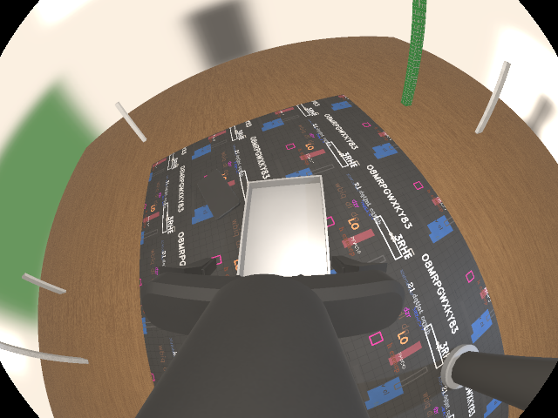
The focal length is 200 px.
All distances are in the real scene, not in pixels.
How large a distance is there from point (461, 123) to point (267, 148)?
2.296 m

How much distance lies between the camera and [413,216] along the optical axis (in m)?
0.345

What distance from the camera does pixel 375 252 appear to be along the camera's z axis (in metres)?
0.330

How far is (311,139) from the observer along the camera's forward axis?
0.506m

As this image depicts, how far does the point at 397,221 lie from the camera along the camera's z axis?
0.349 meters

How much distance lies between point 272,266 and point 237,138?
40.4 centimetres

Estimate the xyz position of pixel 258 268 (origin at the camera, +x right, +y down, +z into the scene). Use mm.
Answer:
(-38, 111, 357)

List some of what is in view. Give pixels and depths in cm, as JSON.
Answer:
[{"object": "tray", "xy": [284, 228], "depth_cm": 38.8}]

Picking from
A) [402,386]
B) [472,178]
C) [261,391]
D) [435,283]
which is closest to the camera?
[261,391]

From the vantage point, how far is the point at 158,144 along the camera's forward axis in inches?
79.85

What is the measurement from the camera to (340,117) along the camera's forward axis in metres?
0.538

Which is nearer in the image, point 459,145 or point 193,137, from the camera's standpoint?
point 459,145

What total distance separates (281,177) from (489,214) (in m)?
1.611

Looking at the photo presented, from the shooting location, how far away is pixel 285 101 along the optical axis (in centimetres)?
189.1

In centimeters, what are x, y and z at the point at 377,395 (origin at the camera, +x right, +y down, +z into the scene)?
(16.7, 31.5, 19.6)

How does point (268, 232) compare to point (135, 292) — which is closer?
point (268, 232)

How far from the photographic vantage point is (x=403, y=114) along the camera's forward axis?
1505 millimetres

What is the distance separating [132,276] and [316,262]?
5.059 ft
